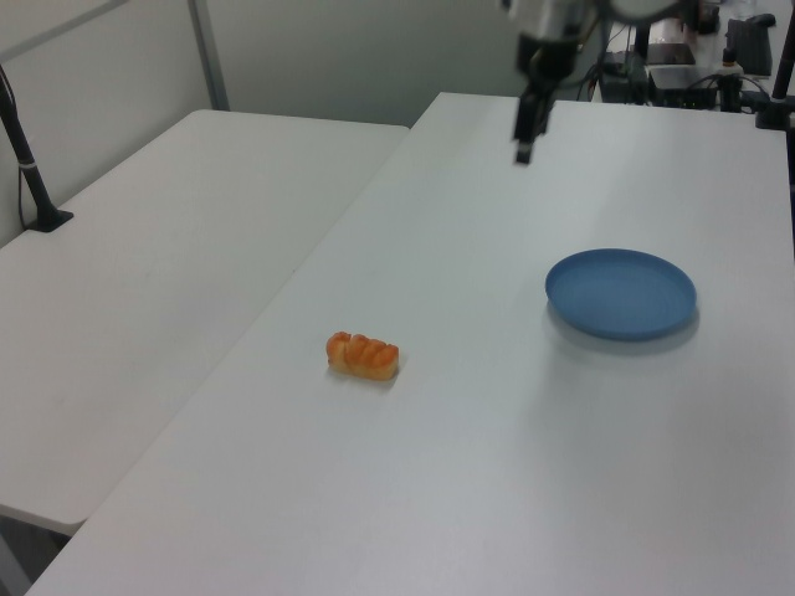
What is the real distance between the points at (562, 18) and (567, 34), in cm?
2.2
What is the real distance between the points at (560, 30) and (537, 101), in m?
0.086
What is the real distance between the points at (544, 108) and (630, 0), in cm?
21.8
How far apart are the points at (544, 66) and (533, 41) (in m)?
0.033
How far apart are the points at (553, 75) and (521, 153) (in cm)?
10.8
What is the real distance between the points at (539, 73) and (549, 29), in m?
0.060
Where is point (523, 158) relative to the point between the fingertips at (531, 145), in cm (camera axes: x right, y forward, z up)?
-1.8, -4.6, -2.6
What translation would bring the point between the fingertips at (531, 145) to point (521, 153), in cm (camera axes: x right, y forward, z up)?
-2.2, -5.2, -2.0
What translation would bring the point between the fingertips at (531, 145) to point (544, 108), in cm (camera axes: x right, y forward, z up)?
0.4, -7.6, 3.3
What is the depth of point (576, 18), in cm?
89.0
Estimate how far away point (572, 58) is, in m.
0.938
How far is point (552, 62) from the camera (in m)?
0.929
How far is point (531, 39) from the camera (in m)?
0.933
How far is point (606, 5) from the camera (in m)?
0.790
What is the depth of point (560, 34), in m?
0.899
